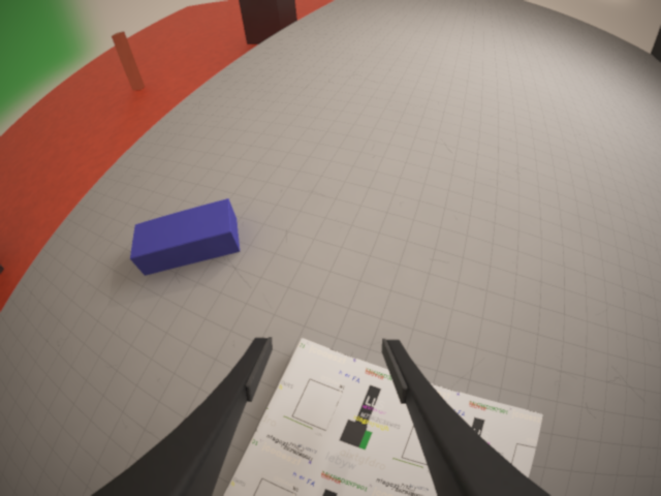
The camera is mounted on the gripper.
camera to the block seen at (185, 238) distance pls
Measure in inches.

Close to 7.9 inches.

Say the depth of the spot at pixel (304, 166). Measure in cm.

Close to 26.7 centimetres.

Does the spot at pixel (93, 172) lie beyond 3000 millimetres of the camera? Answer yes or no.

No.

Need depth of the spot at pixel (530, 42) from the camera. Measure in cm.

Close to 48.1 centimetres.

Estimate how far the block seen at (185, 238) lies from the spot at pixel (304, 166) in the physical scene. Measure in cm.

Roughly 11.6 centimetres.

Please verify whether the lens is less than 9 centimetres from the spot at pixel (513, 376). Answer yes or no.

No.

